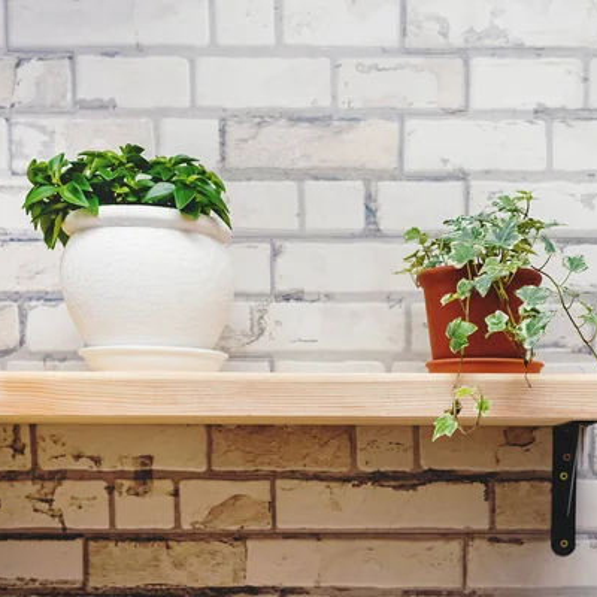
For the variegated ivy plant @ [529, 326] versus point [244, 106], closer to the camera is the variegated ivy plant @ [529, 326].
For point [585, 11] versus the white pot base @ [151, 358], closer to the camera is the white pot base @ [151, 358].
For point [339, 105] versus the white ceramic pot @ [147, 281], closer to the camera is the white ceramic pot @ [147, 281].
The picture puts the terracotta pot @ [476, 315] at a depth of 1.47 m.
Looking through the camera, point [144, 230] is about 1.48 m away.
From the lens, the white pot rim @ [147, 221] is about 1.49 m away.
